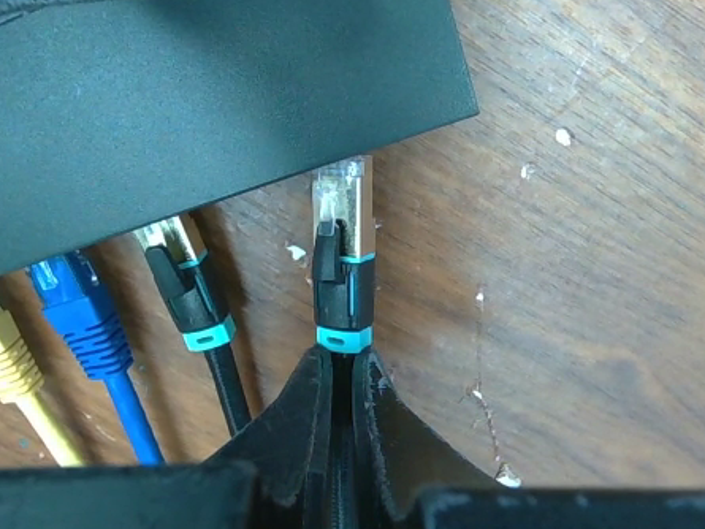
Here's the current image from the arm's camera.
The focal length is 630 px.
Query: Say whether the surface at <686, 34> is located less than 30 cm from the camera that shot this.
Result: Yes.
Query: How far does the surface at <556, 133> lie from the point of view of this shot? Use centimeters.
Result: Around 14.0 cm.
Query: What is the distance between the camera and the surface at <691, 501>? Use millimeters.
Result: Around 33 mm.
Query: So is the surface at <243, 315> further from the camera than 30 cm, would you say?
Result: No.
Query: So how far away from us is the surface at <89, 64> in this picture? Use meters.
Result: Around 0.115 m.
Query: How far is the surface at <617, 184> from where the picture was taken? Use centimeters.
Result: Around 14.3 cm.
